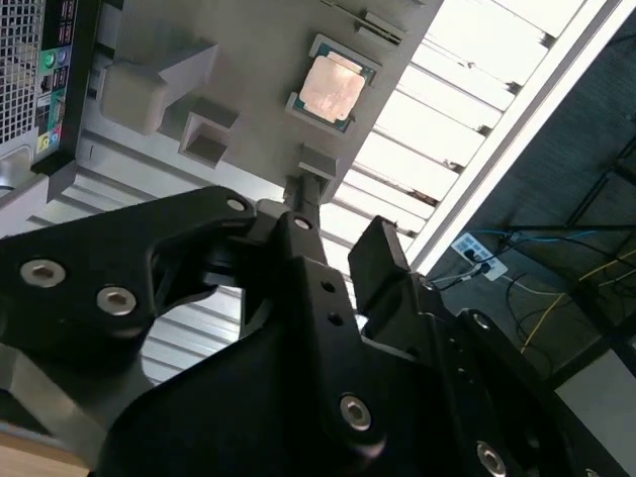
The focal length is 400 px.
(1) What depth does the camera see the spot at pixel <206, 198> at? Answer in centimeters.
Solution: 10.5
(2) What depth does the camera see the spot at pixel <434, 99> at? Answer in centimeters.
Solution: 33.7
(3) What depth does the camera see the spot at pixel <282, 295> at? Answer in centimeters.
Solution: 9.1
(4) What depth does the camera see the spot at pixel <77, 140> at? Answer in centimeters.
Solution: 34.8
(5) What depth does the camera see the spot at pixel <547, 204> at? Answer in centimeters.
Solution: 128.3
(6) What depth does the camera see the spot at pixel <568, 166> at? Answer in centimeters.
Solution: 121.7
